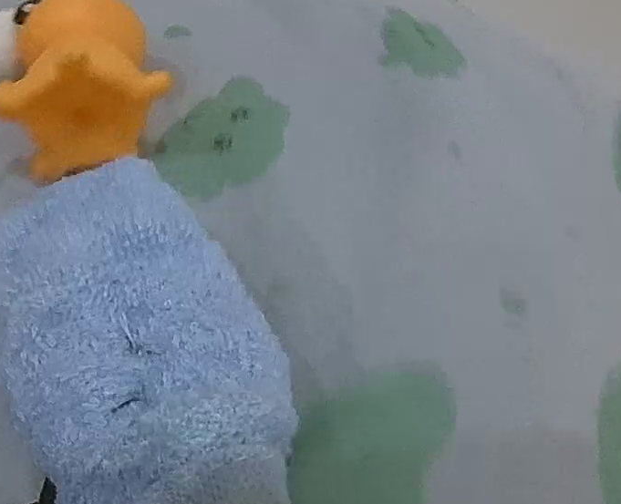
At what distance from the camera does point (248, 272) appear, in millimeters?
164 mm
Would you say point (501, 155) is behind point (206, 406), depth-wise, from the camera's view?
yes
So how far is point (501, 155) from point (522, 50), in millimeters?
100 mm
